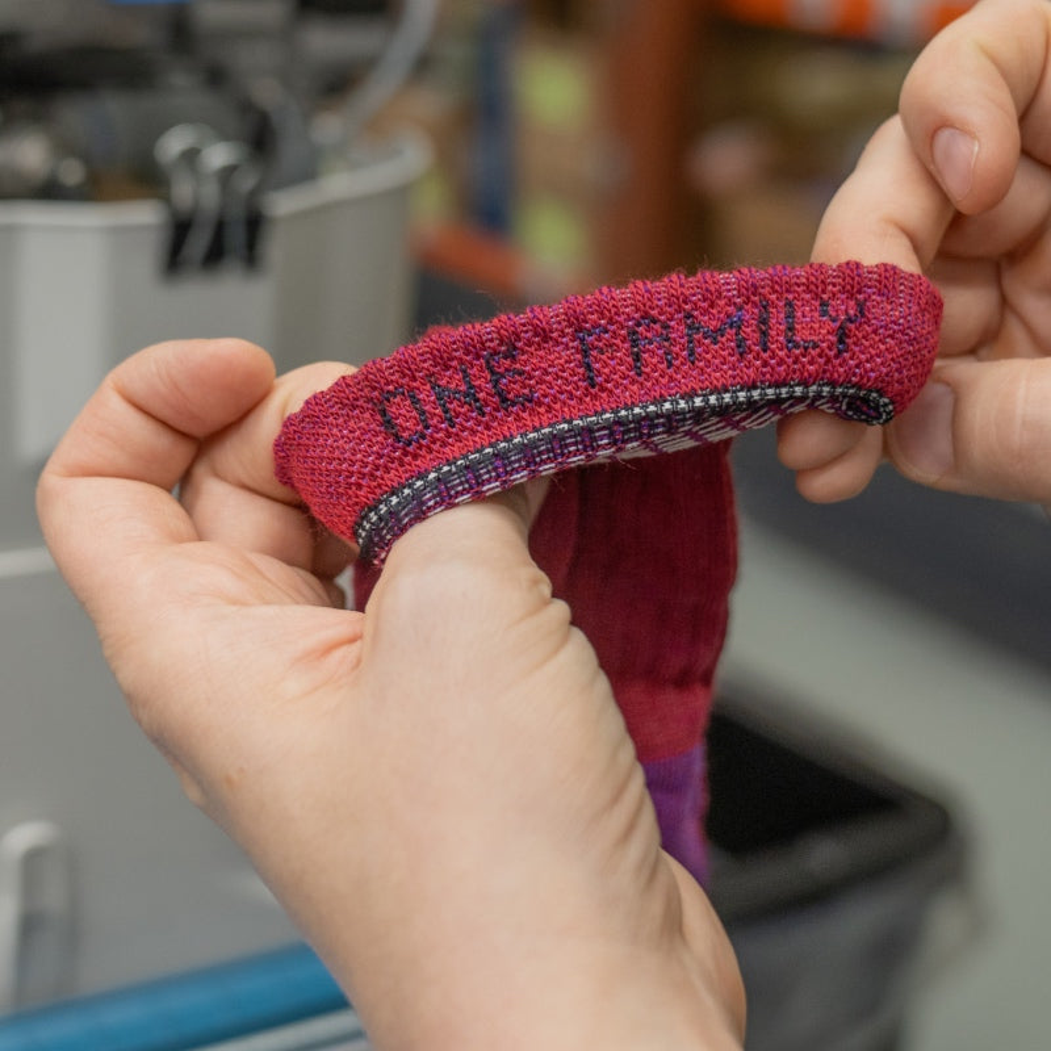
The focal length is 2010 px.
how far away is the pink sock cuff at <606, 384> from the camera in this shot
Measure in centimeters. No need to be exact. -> 32 centimeters
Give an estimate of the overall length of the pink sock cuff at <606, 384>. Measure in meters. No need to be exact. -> 0.11 meters
